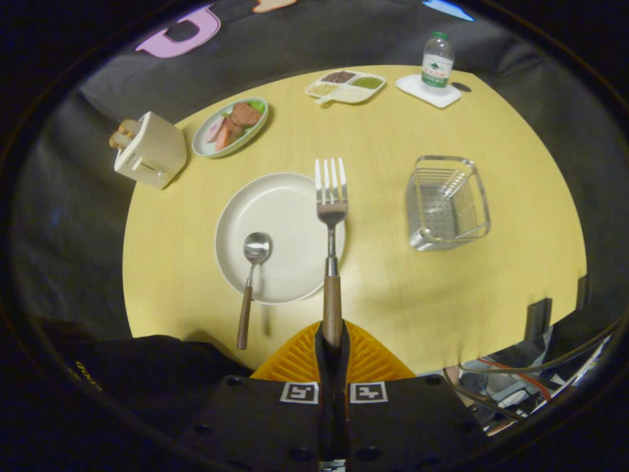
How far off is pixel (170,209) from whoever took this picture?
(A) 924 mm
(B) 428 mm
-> B
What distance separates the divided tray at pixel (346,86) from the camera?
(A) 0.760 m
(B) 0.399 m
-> B
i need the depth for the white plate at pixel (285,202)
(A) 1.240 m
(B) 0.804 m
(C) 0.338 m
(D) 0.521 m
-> C
